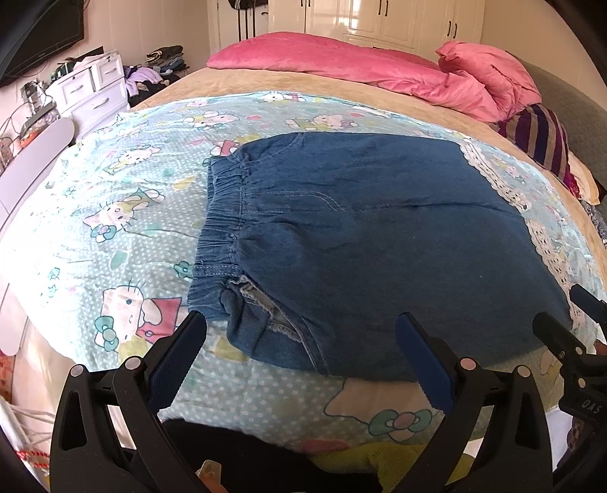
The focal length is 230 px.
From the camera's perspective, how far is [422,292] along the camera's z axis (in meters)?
0.177

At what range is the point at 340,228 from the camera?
21.4 centimetres

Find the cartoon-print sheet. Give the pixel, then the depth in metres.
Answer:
(114, 212), 0.231 metres

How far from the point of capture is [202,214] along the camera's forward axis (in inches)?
9.23

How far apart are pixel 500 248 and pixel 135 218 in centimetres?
44.7

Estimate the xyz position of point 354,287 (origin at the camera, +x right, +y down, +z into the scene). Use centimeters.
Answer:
(4.0, 2.8, 17.2)

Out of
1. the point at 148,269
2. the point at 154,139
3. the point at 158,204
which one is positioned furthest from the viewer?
the point at 154,139

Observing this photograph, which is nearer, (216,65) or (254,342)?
(254,342)

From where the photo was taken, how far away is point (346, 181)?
0.853ft

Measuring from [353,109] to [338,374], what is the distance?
0.520m

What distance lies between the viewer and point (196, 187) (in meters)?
0.265

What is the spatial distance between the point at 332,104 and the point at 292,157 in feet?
1.002

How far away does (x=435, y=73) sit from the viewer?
583mm

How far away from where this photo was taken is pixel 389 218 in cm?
22.8

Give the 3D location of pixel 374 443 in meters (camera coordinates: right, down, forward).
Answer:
(0.052, 0.137, 0.115)

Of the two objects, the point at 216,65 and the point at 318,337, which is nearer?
the point at 318,337

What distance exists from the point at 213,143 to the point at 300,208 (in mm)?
220

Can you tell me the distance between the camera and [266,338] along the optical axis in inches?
5.68
